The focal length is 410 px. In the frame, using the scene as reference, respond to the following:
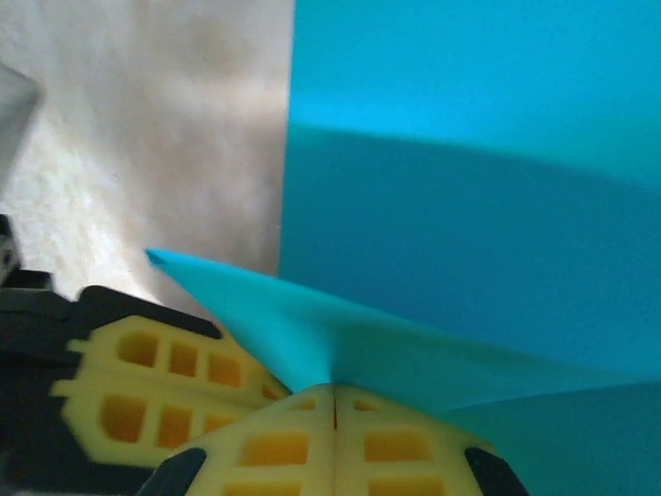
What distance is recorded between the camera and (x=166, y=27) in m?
0.123

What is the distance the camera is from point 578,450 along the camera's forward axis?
6.9 cm

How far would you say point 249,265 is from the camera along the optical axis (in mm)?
123

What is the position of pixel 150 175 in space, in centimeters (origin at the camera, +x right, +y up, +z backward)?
(-6.8, 2.9, -15.3)

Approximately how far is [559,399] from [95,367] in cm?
9.6

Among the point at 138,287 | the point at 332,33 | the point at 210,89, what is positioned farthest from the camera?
the point at 138,287

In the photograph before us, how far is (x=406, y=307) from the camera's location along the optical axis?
8.6cm

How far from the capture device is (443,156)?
74 mm

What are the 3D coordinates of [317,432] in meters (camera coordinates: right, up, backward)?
(-0.002, -0.031, -0.069)

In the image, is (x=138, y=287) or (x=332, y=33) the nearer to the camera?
(x=332, y=33)

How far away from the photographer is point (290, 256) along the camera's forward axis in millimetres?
108

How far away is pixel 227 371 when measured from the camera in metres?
0.118

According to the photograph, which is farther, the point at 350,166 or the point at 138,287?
the point at 138,287

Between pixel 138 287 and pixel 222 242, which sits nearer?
pixel 222 242

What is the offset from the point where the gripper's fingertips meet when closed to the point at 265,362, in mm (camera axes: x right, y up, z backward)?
(-18, 6, -16)

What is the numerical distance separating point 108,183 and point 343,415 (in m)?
0.160

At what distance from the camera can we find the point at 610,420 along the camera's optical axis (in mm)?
65

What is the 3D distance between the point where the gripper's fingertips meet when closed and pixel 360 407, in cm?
1.5

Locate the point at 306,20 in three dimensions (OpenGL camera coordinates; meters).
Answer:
(-0.005, 0.050, -0.087)

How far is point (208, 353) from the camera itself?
0.113m

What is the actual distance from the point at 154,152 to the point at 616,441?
0.153m

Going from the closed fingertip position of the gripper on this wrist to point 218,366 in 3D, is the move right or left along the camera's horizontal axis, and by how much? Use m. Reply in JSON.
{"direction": "left", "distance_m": 0.033}

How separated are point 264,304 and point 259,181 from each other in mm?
34

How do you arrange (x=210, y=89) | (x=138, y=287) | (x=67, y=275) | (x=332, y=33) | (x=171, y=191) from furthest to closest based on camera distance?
(x=67, y=275) → (x=138, y=287) → (x=171, y=191) → (x=210, y=89) → (x=332, y=33)

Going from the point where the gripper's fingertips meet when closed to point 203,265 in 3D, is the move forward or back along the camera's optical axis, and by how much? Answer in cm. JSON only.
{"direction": "forward", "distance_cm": 2.2}

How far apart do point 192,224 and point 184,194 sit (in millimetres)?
11

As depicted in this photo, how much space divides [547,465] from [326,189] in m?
0.070
